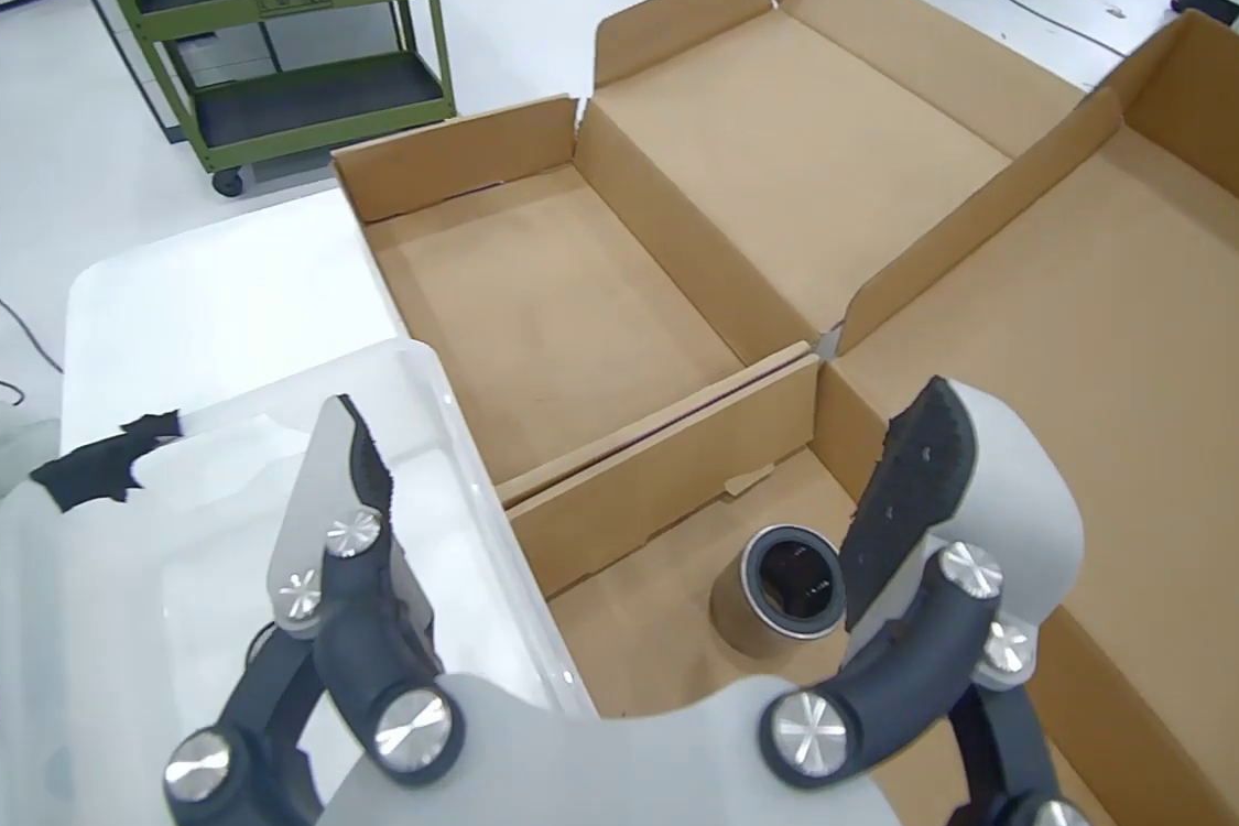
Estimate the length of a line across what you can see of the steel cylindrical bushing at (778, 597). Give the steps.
Physical size ≈ 4.7 cm
Opposite edges: (755, 536), (796, 641)
Apparent size = √((796 - 755)² + (641 - 536)²) = 113 px
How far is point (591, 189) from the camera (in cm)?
47.9
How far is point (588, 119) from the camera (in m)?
0.46
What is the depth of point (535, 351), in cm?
37.7
